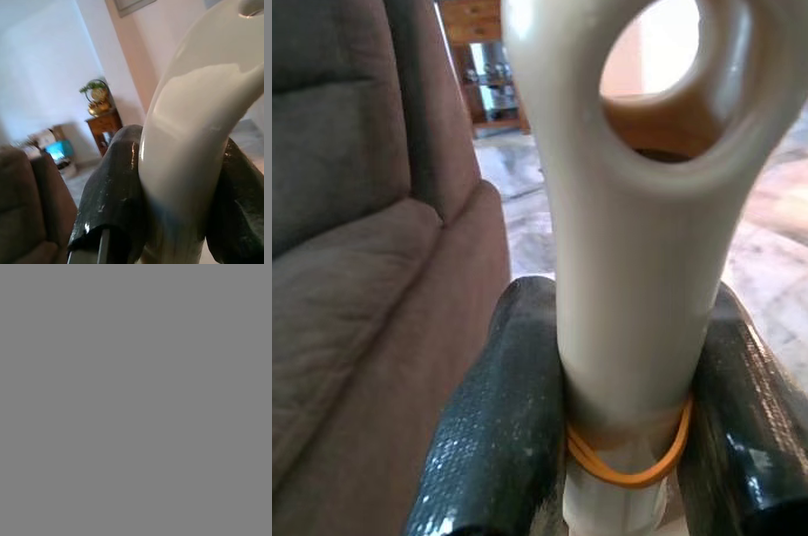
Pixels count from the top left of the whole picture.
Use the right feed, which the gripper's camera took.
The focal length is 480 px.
[INFO] Euclidean the dustpan handle located at (652, 234)–pixel (411, 140) (mm): 793
[INFO] Euclidean pixel (317, 445)–pixel (614, 409) (mm): 494
[INFO] Euclidean pixel (558, 402)–pixel (456, 164) (mm): 854
[INFO] Euclidean pixel (804, 314)–pixel (594, 59) (mm): 1269
[INFO] pixel (594, 59) z-depth (mm): 61
